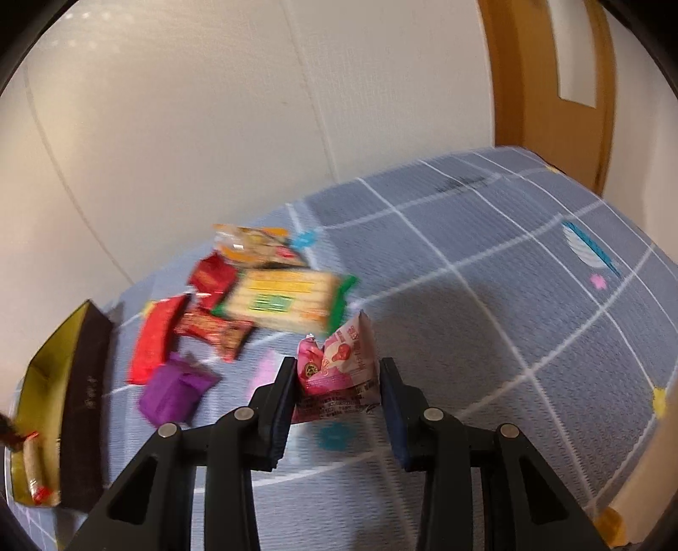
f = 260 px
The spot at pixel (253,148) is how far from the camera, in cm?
30.5 cm

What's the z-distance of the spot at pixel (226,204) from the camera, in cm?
34.5 cm

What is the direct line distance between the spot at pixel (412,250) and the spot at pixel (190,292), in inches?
9.2 in

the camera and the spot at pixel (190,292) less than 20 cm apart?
nope

